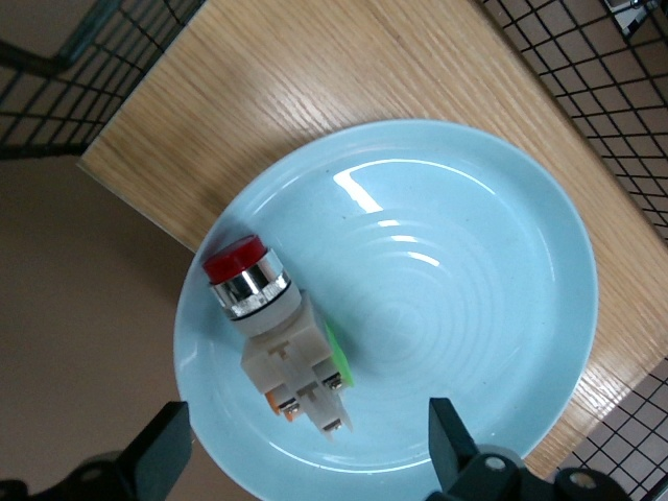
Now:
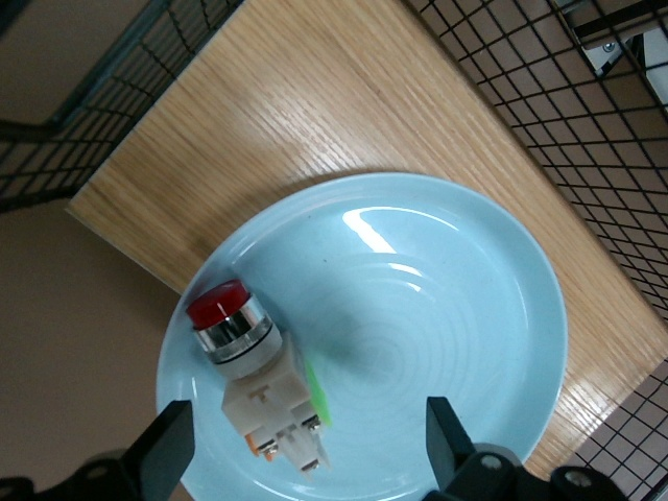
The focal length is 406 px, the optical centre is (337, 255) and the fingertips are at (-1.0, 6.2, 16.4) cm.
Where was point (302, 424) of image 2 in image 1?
[323, 382]
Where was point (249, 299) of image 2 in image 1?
[267, 253]
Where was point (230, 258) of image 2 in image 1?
[245, 214]
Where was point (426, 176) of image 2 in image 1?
[451, 124]
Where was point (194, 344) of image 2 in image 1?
[211, 301]
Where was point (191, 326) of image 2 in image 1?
[207, 281]
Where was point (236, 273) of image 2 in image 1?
[252, 230]
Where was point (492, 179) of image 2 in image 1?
[517, 131]
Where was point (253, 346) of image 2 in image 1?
[271, 301]
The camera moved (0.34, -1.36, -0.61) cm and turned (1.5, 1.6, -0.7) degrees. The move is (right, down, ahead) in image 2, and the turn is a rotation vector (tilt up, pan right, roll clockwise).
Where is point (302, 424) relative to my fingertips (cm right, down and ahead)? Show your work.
Same point in image 1: (323, 382)
Lens distortion: small
Without the rotation = (323, 382) rotated by (-1.5, -1.6, 0.7) degrees = (310, 394)
Shift in y = 394 - 424 = -30 px
Pixels from centre = 394 - 255 = 139 px
Depth = (focal length × move down - pixels from centre × move ahead) / shift = (406 × (-1.36) - 139 × (-0.61)) / (-30) = (-552.16 - (-84.79)) / (-30) = -467.37 / (-30) = 15.6 cm
Right of the camera = (x - centre x) × depth / focal length = (302 - 337) × 15.6 / 406 = -1.3 cm
Down from the camera = (y - centre y) × depth / focal length = (424 - 255) × 15.6 / 406 = 6.5 cm
Offset = (right, down, depth) - fingertips = (-1.3, 6.5, 15.6) - (-1.0, 6.2, 16.4) = (-0.3, 0.3, -0.8) cm
Would the fingertips close on that exact spot? yes
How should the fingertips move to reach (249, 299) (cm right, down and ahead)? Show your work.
Same point in image 1: (267, 253)
Lens distortion: small
Without the rotation = (267, 253) rotated by (-1.5, -1.6, 0.7) degrees = (255, 263)
Shift in y = 263 - 299 = -36 px
Pixels from centre = 263 - 255 = 8 px
Depth = (focal length × move down - pixels from centre × move ahead) / shift = (406 × (-1.36) - 8 × (-0.61)) / (-36) = (-552.16 - (-4.88)) / (-36) = -547.28 / (-36) = 15.2 cm
Right of the camera = (x - centre x) × depth / focal length = (249 - 337) × 15.2 / 406 = -3.3 cm
Down from the camera = (y - centre y) × depth / focal length = (299 - 255) × 15.2 / 406 = 1.6 cm
Offset = (right, down, depth) - fingertips = (-3.3, 1.6, 15.2) - (-1.0, 6.2, 16.4) = (-2.3, -4.6, -1.2) cm
Would the fingertips close on that exact spot? no
